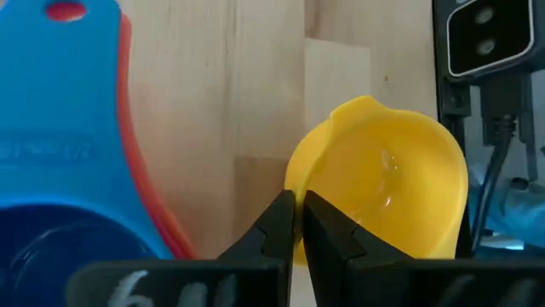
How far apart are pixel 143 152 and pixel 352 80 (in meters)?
0.121

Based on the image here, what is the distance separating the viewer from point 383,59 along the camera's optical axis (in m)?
0.173

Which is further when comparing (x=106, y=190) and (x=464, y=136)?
(x=464, y=136)

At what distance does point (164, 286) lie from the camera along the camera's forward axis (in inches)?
1.40

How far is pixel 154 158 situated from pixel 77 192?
62mm

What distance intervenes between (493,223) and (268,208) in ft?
0.528

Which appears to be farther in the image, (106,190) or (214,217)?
(214,217)

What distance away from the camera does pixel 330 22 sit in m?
0.164

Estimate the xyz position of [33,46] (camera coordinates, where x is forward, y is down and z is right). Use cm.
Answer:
(7.0, -2.8, -6.2)

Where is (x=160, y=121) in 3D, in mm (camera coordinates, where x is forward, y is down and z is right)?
(131, -16, -54)

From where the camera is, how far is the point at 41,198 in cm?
6.5

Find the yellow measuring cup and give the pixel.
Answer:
(387, 183)

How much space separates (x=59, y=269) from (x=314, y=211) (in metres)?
0.104

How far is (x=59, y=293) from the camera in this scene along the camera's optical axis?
10.8 cm

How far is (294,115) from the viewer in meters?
0.152

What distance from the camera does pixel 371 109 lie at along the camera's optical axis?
4.07 inches

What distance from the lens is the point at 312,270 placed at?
0.282 ft

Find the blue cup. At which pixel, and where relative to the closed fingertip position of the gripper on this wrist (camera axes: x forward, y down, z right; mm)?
[60, 128], offset (-41, -26, -64)

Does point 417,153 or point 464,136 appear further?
point 464,136
